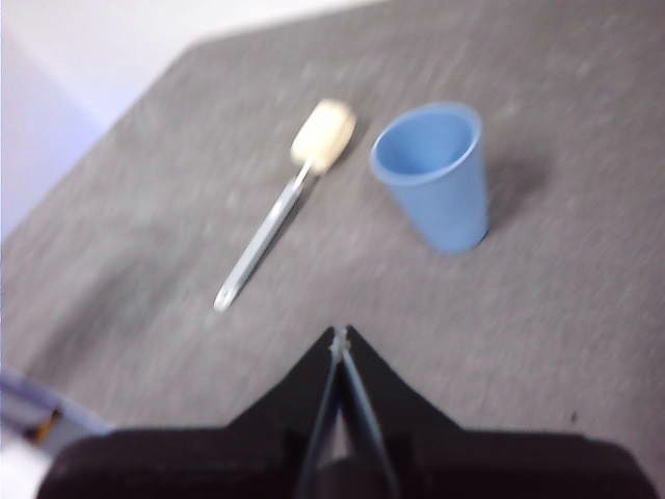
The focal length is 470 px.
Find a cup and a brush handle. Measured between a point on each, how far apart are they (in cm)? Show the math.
Cup: at (428, 161), depth ≈ 40.3 cm
Brush handle: at (281, 210), depth ≈ 53.0 cm
Gap across the image ≈ 14.7 cm
Depth gap = 53.0 − 40.3 = 12.7 cm
Distance = √(gap across the image² + depth gap²) = √(14.7² + 12.7²) = 19.4 cm
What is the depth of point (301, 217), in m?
0.525
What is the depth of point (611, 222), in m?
0.367
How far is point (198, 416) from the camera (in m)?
0.414
